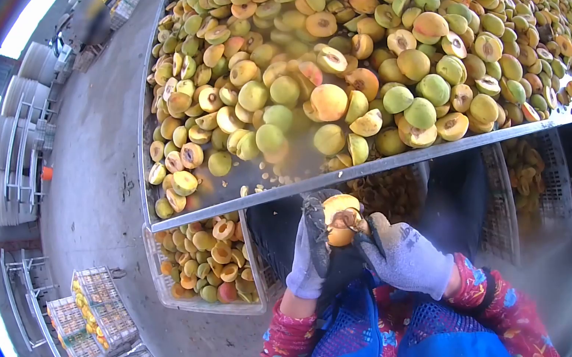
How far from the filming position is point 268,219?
1.625ft

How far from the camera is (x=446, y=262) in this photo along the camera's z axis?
0.218m

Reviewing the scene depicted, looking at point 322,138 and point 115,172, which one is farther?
point 115,172

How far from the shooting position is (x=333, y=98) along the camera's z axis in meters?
0.365

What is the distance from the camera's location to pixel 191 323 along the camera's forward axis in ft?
3.237

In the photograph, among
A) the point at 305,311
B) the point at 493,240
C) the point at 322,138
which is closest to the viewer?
the point at 305,311

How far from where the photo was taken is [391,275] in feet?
0.738

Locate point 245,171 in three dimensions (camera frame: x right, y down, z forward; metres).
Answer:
(-0.091, -0.015, 0.504)

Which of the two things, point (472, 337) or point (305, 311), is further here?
point (305, 311)

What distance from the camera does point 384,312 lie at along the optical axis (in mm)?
264

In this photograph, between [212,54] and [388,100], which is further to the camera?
[212,54]

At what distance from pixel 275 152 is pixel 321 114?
118 mm

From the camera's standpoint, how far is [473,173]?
0.362 meters

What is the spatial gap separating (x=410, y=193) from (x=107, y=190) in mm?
1874

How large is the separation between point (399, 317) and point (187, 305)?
2.510 ft

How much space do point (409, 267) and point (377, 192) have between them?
425mm

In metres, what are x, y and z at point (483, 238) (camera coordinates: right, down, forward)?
(0.743, 0.215, 0.590)

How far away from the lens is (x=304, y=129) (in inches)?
18.51

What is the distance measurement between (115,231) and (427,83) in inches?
73.70

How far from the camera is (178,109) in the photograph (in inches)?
20.09

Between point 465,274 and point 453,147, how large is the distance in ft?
0.748

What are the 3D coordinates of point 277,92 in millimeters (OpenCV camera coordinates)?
(-20, -172, 431)

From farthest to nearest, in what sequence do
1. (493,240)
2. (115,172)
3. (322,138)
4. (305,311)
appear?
(115,172)
(493,240)
(322,138)
(305,311)
